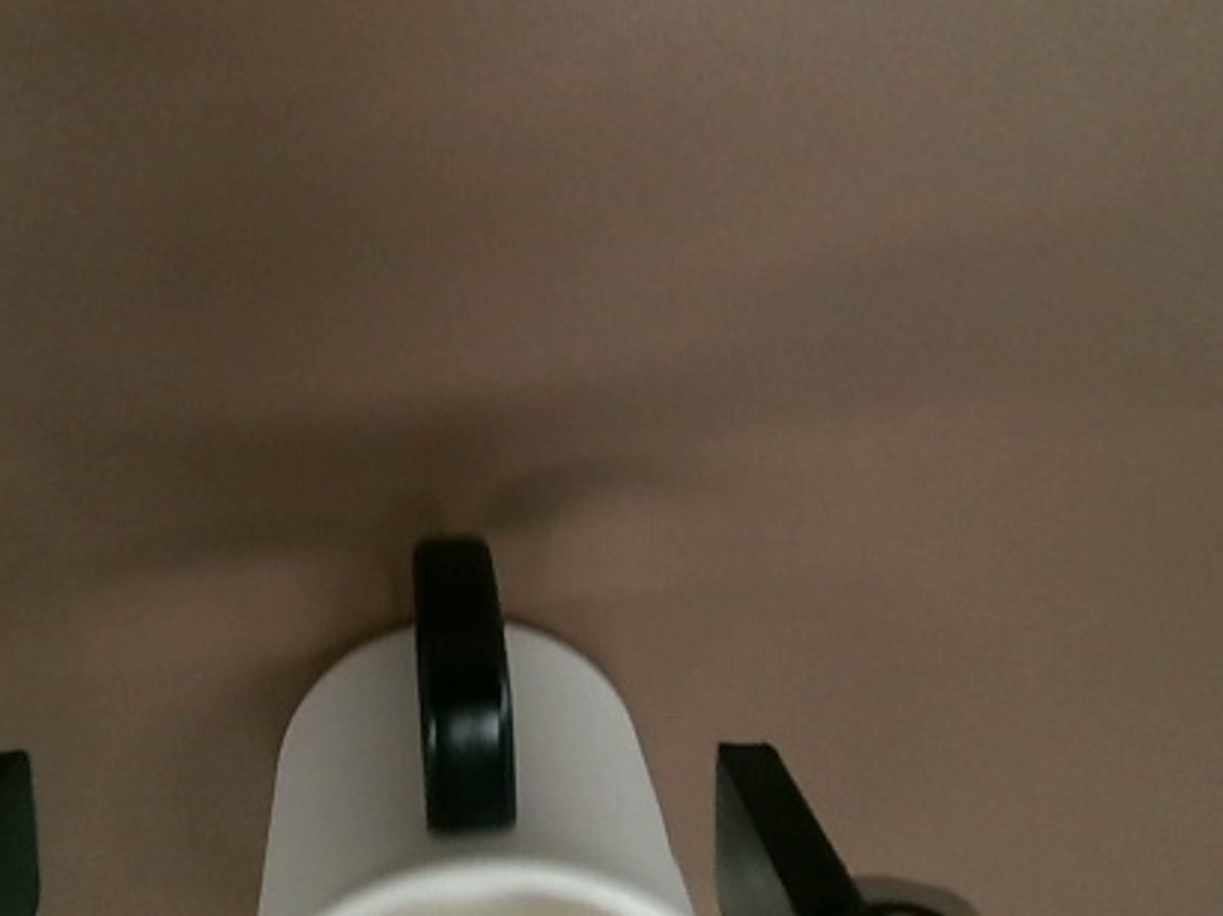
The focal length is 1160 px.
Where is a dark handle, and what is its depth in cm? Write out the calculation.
Pixel: (454, 580)
Edges: (455, 537), (473, 832)
Size in pixels = √((473 − 455)² + (832 − 537)²) = 296 px
Real size ≈ 5.7 cm
Depth = focal length × real size ÷ size in pixels = 1160 × 5.7 ÷ 296 = 22.3 cm
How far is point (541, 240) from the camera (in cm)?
24.6
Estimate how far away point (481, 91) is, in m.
0.23
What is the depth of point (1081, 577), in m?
0.28
